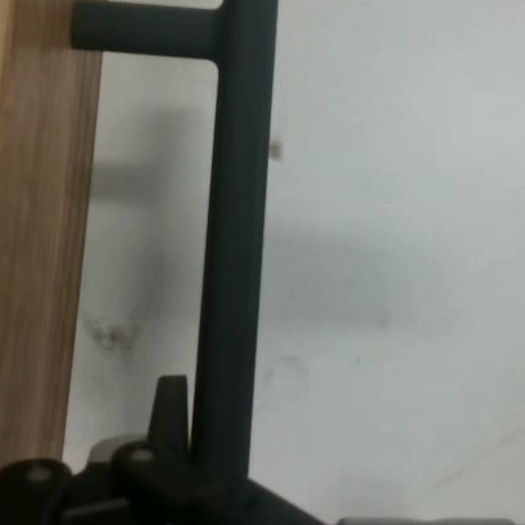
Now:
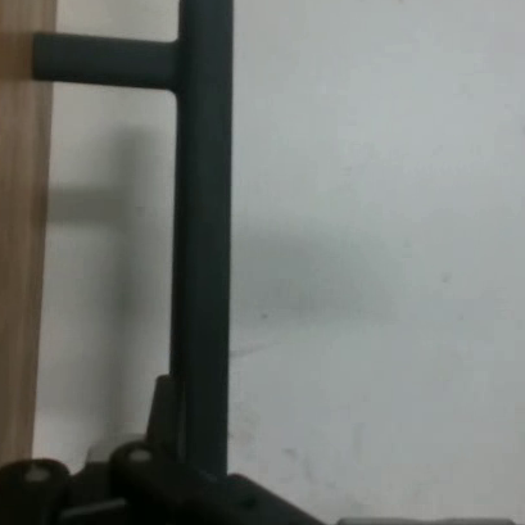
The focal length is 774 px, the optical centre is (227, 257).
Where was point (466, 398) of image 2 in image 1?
out of view
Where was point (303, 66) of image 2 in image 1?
out of view
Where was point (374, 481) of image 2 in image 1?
out of view
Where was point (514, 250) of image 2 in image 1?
out of view
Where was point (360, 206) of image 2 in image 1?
out of view
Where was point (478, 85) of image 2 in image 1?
out of view
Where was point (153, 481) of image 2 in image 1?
on the gripper
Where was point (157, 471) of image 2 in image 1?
on the gripper
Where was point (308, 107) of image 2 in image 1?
out of view
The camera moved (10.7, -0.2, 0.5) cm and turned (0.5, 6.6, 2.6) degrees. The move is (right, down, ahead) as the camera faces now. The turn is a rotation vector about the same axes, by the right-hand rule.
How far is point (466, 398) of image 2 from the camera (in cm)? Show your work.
Same point in image 1: out of view, so can't triangulate
Depth ≈ 28.6 cm
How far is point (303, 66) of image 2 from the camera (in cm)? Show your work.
Same point in image 1: out of view, so can't triangulate
Depth ≈ 30.0 cm
